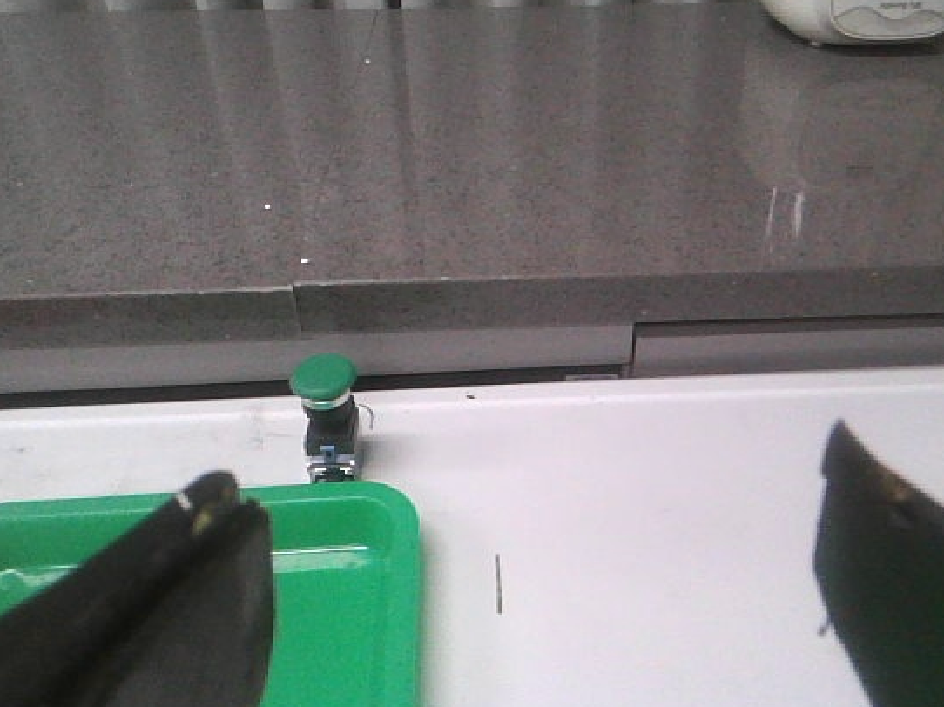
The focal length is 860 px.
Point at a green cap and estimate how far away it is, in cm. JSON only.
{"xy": [324, 377], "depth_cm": 50.8}
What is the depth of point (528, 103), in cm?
81.9
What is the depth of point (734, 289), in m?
0.58
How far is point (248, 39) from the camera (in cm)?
98.6
